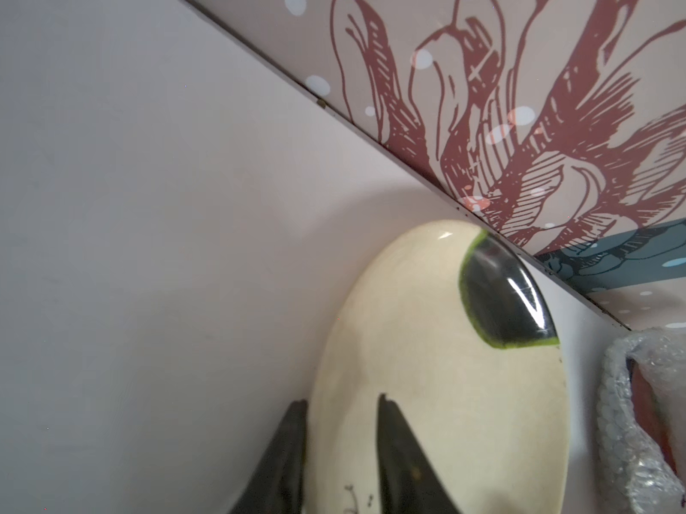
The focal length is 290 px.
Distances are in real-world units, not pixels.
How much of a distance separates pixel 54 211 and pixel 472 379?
6.13 inches

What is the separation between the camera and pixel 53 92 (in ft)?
0.25

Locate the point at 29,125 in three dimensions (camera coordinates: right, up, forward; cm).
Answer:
(-7.9, 3.1, 7.2)

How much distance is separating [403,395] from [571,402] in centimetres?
16.5

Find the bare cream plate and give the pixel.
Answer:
(420, 355)

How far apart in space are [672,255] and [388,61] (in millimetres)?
222

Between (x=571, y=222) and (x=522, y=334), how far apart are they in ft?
0.27

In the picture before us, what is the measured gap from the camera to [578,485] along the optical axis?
18.4 cm

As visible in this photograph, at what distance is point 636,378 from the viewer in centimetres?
19.9

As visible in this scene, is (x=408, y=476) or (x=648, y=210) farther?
(x=648, y=210)

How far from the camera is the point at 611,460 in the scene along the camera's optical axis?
0.598 feet

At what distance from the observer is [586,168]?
14.3cm

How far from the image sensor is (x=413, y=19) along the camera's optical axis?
0.331ft

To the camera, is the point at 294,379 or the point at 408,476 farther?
the point at 294,379

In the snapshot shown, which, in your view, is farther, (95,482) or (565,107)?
(565,107)

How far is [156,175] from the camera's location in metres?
0.09

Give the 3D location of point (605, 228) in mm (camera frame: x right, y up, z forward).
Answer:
(164, 17, 180)

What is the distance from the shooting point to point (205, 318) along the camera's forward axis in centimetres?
8.8
